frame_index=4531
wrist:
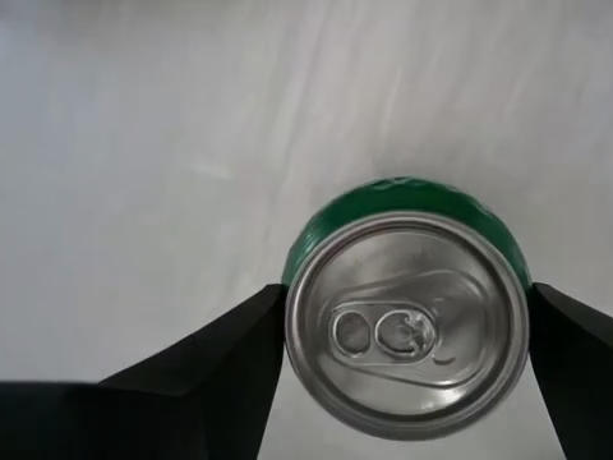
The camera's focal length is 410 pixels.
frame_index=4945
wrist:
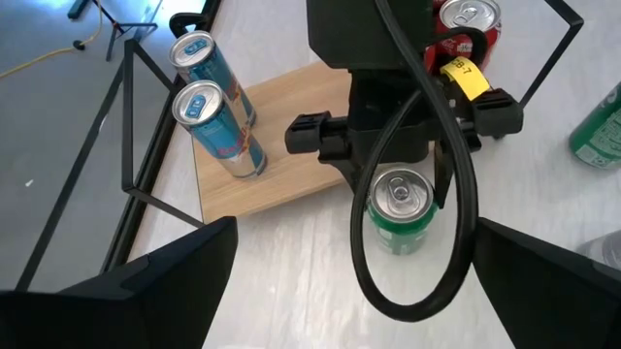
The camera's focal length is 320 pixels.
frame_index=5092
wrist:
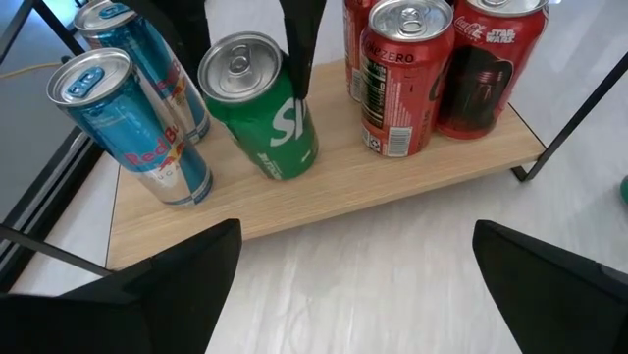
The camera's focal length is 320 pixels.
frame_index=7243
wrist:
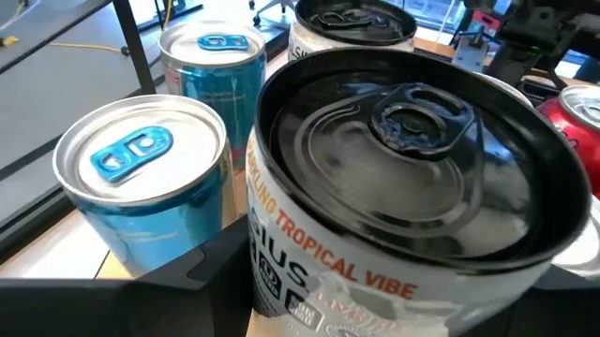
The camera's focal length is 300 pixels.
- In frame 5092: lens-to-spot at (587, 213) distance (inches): 11.4
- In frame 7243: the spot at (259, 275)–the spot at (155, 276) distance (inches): 0.9
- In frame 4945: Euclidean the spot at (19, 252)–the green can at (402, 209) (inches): 79.5
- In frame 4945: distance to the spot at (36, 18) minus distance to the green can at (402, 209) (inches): 83.7
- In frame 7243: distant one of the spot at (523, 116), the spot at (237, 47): spot at (237, 47)
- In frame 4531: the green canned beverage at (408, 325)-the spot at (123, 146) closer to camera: green canned beverage at (408, 325)
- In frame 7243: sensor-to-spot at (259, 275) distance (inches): 2.8
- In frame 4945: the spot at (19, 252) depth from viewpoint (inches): 60.8
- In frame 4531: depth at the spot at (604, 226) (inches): 7.2
